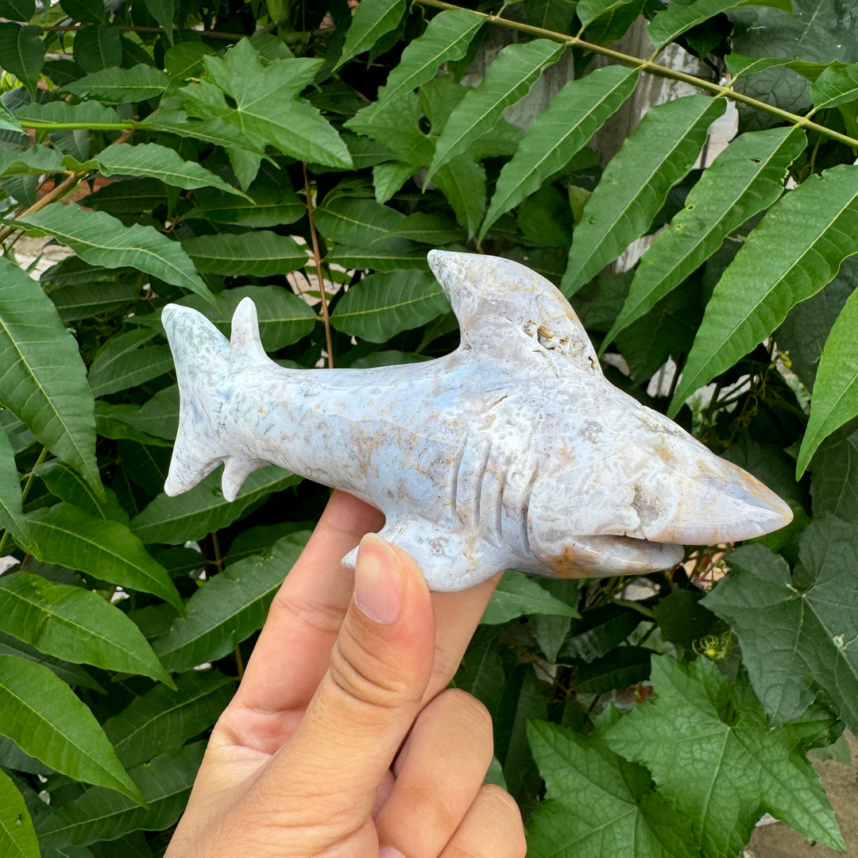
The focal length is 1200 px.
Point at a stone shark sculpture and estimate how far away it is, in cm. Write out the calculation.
Pixel: (471, 439)
Endpoints: (179, 379), (789, 508)
Span in pixels = √((789 - 179)² + (508 - 379)²) = 623 px
True span ≈ 17.9 cm
Distance from the camera = focal length × true span / span in pixels = 1200 × 17.9 / 623 = 34.5 cm
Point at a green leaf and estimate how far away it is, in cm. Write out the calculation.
Pixel: (711, 215)
Endpoints: (601, 345), (790, 128)
Span in pixels = √((790 - 601)² + (345 - 128)²) = 288 px
True span ≈ 9.0 cm
Distance from the camera = focal length × true span / span in pixels = 1200 × 9.0 / 288 = 37.5 cm
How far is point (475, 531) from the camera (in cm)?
34.4
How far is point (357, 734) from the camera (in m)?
0.339
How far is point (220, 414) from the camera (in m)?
0.384
